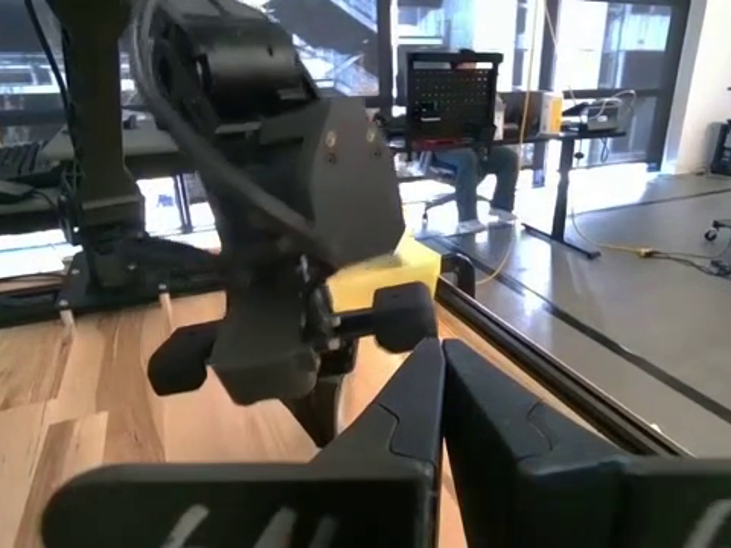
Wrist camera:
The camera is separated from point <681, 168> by 485.0 cm.
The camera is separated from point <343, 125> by 25.9 cm.
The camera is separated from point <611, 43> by 431.9 cm.
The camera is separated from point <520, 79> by 411.2 cm.
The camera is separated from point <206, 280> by 67.1 cm.
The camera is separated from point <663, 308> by 236.5 cm.
